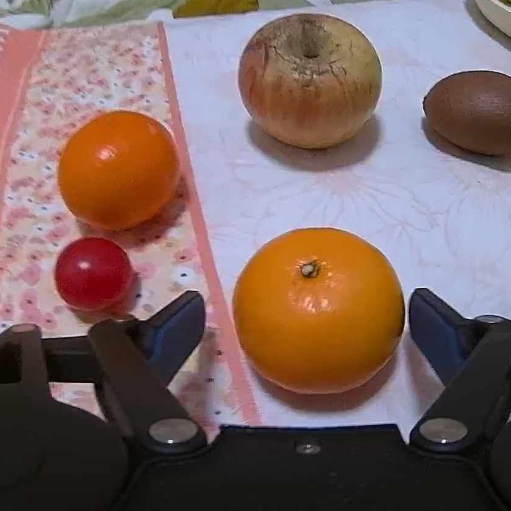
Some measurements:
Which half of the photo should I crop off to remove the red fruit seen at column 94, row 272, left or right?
Left.
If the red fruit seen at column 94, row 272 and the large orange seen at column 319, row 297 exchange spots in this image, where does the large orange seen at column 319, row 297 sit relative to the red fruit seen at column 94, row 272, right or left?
Left.
